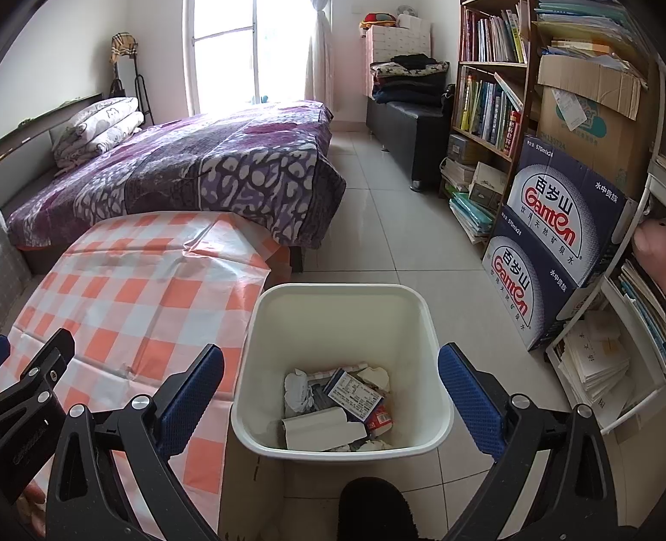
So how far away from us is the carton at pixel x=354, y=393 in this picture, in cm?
41.5cm.
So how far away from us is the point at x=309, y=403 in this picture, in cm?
42.0cm.
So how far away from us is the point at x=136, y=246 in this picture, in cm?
42.1cm.
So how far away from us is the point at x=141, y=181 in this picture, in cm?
54.7cm.
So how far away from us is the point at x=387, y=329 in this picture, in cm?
39.5cm.
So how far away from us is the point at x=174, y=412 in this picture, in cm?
6.0cm.
